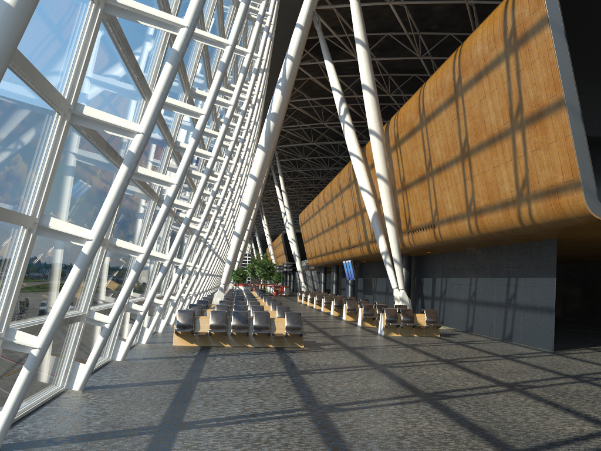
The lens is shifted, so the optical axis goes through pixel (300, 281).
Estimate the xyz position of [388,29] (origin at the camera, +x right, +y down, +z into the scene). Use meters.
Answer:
(5.46, -15.72, 32.21)

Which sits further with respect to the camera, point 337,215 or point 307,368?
point 337,215

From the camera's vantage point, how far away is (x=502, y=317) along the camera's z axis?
16680 mm

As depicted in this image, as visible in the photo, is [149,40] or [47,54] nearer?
[47,54]

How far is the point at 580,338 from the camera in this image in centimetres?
1777

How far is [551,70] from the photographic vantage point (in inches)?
400

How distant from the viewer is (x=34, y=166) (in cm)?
467

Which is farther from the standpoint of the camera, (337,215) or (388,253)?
(337,215)

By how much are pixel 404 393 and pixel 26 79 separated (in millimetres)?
6392

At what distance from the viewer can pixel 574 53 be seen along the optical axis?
14.6 meters

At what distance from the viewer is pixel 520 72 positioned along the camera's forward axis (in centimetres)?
1114

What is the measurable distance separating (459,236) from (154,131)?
34.4 ft

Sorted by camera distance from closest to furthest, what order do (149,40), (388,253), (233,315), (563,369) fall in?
(149,40) → (563,369) → (233,315) → (388,253)

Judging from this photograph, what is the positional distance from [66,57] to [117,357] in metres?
6.73

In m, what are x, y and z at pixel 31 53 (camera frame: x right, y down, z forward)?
(-2.11, -1.79, 4.06)

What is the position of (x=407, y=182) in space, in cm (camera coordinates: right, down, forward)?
(396, -370, 1925)

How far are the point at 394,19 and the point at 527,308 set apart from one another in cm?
2281

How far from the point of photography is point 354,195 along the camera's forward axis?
89.3 feet

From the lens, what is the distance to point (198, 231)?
42.6 ft

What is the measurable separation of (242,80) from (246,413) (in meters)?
6.95

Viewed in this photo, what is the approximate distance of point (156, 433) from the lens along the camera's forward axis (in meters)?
5.58

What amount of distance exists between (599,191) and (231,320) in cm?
1452

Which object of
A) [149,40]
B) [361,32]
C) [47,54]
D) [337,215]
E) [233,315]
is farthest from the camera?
[337,215]
